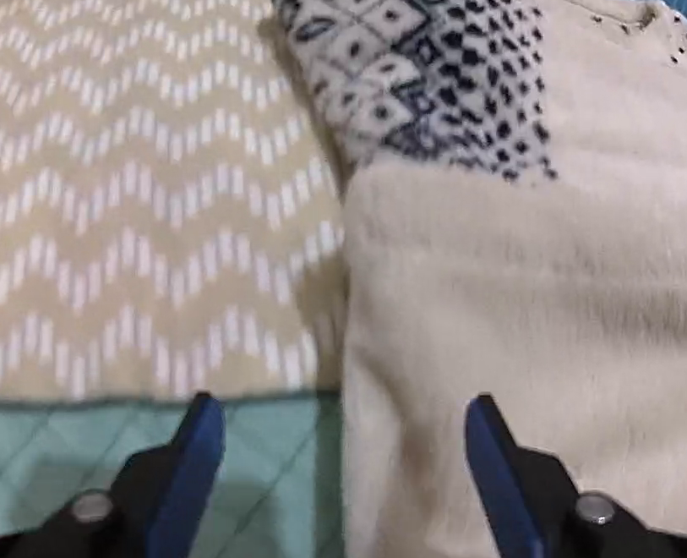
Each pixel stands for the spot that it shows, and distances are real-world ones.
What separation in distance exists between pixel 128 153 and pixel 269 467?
5.01 inches

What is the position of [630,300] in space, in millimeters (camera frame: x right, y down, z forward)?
(101, 7, 165)

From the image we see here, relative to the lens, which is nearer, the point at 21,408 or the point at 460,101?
the point at 21,408

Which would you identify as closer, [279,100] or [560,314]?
[560,314]

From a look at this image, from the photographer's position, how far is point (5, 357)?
0.466 ft

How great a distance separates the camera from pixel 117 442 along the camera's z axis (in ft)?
0.459

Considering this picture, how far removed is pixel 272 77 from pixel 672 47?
0.295 metres

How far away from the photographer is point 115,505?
0.074 metres

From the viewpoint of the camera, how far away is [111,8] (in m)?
0.225

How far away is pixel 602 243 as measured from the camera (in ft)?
0.544

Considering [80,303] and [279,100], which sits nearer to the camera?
[80,303]

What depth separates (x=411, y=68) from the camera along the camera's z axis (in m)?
0.201

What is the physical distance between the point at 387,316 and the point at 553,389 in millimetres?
60

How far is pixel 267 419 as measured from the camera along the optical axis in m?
0.154

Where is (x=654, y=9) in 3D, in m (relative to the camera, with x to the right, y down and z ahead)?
(0.248, -0.217, 0.326)

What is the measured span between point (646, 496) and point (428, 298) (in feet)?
0.346

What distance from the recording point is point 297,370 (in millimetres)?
164

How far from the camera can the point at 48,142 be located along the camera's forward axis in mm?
181

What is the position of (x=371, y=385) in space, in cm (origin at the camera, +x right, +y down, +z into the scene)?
(0.8, 3.0, 14.7)

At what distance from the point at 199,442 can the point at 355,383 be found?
5.8 cm

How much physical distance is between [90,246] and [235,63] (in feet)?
0.359
